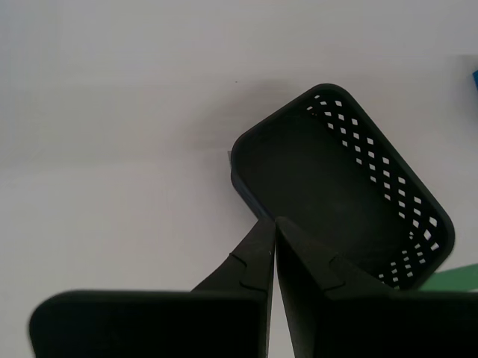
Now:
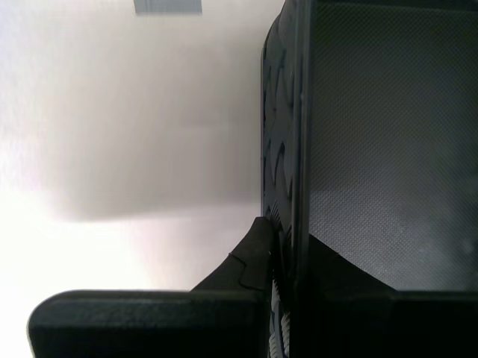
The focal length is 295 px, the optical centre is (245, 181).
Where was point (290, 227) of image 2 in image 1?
on the gripper
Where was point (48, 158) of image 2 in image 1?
[200, 227]
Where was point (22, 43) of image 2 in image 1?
[195, 185]
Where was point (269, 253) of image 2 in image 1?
on the gripper
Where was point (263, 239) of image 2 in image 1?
on the gripper
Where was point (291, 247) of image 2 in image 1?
on the gripper
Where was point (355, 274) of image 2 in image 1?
on the gripper
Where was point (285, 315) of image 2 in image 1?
on the gripper
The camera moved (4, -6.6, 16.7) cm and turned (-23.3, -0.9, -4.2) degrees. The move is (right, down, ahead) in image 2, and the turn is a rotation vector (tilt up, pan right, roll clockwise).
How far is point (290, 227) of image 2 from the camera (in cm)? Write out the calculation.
Same point in image 1: it moves with the camera, so can't triangulate
Depth ~ 7.8 cm
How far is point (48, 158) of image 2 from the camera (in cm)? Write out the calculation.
Same point in image 1: (200, 227)
Lens distortion: small
With the camera's turn undone = (200, 227) rotated by (23.3, 0.9, 4.2) degrees = (205, 102)
Parallax in x = 205 - 48 = 157 px
Pixels from centre = 205 - 245 = -40 px
Depth = (focal length * move right - pixels from centre * move ahead) / parallax = (295 * 4 - (-40) * 16.7) / 157 = (1180 - (-668)) / 157 = 1848 / 157 = 11.8 cm
